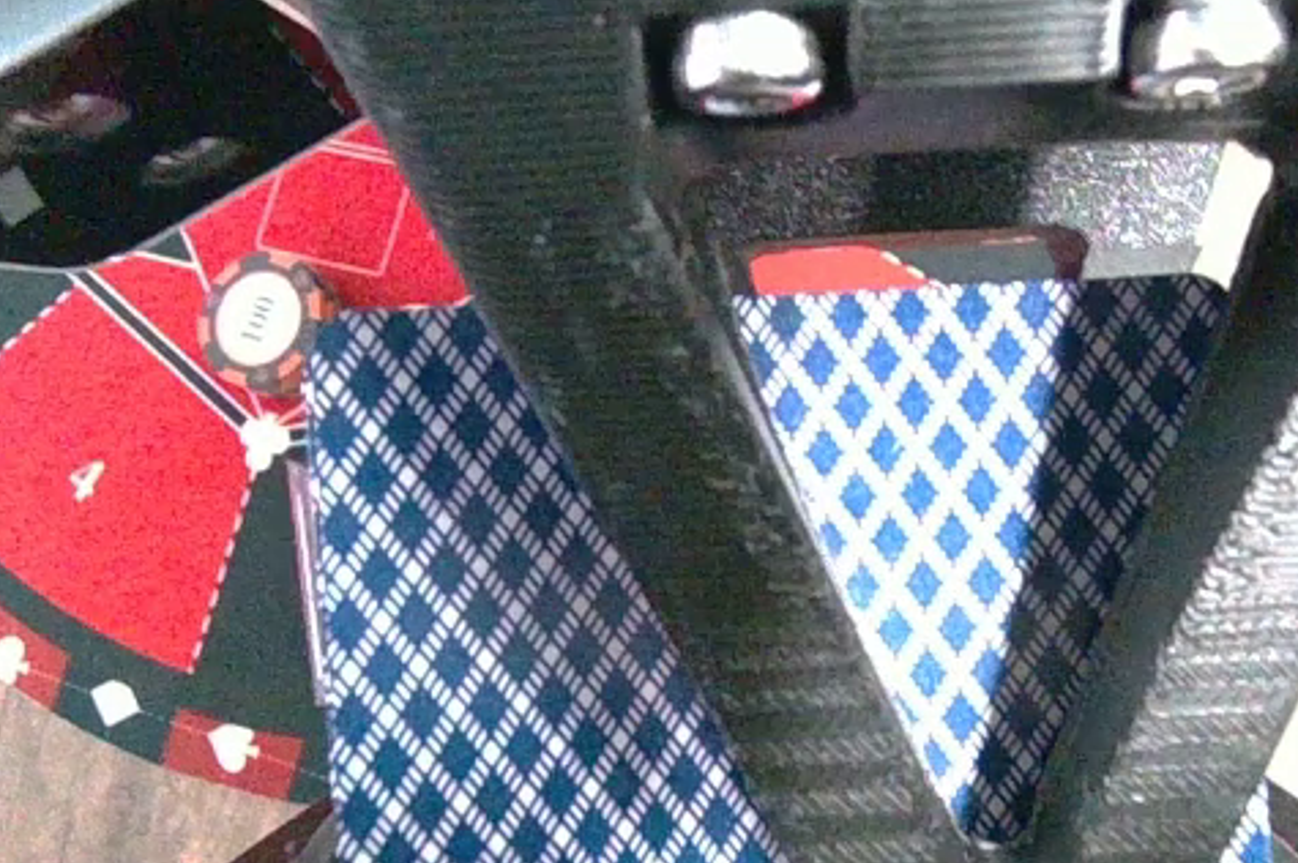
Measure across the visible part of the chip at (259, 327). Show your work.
Actual size: about 3.8 cm
Edges: (235, 380), (292, 259)
Apparent size = sqrt((292 - 235)^2 + (380 - 259)^2) = 134 px
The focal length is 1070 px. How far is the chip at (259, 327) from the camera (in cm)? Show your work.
Distance = focal length * actual size / apparent size = 1070 * 3.8 / 134 = 30.3 cm
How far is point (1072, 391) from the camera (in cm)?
7.2
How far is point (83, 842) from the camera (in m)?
0.310
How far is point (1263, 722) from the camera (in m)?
0.062
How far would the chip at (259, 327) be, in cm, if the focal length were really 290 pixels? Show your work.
Distance = focal length * actual size / apparent size = 290 * 3.8 / 134 = 8.2 cm
